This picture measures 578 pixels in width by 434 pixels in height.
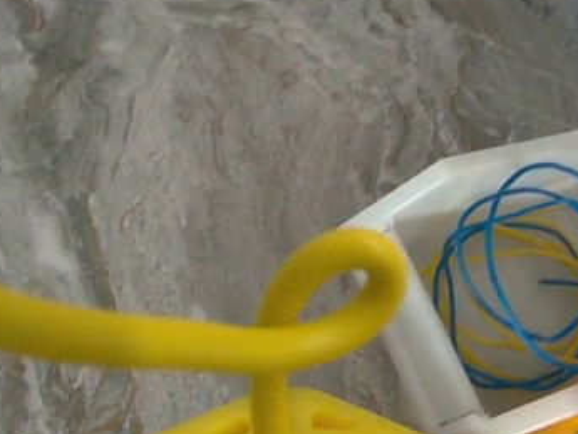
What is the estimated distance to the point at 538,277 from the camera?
1.238ft

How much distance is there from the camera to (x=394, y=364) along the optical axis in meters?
0.314

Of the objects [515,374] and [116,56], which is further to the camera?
[116,56]

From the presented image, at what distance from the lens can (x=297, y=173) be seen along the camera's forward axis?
0.381 metres

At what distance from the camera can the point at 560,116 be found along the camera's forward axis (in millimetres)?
456

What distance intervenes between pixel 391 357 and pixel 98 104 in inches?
8.38

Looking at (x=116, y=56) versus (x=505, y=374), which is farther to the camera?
(x=116, y=56)

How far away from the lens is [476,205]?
0.338 m

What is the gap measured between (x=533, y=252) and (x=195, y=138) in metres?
0.204

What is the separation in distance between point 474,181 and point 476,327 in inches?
3.03

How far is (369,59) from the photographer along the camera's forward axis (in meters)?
0.438

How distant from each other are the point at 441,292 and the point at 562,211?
100 mm

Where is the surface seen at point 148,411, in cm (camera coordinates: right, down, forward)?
(-6.4, 8.8, 30.2)

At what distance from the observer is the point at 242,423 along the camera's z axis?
0.082 m

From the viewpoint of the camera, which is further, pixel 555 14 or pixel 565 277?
pixel 555 14

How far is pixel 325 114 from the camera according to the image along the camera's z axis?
1.334 feet

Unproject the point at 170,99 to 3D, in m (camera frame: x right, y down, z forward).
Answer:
(-0.071, -0.070, 0.384)

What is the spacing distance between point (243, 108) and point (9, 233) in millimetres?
152

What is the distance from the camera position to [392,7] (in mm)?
468

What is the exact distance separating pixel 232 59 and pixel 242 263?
0.460 feet

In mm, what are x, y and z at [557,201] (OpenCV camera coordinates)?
(145, -8, 357)

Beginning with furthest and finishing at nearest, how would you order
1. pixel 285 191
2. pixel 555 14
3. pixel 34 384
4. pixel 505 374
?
pixel 555 14
pixel 285 191
pixel 505 374
pixel 34 384

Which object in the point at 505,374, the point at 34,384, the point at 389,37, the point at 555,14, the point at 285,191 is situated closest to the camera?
the point at 34,384
